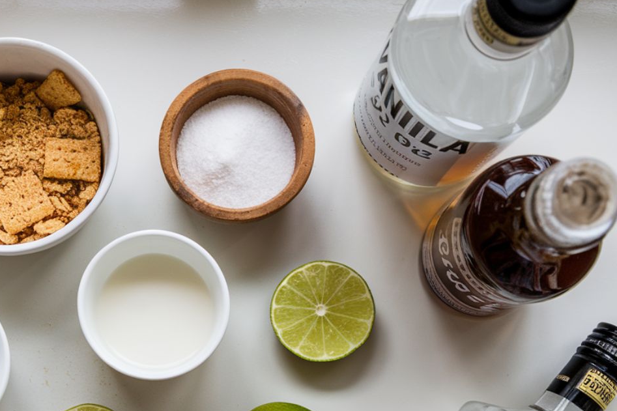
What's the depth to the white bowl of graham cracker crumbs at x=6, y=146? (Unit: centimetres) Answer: 60.2 cm
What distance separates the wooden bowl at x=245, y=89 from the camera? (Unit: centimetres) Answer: 61.0 cm
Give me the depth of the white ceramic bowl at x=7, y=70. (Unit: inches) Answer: 23.9 in
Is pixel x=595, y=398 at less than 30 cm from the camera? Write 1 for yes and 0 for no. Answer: 0
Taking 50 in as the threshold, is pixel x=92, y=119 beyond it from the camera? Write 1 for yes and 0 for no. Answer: 0
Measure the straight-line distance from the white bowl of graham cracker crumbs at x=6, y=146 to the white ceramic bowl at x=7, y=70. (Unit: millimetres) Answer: 45 mm
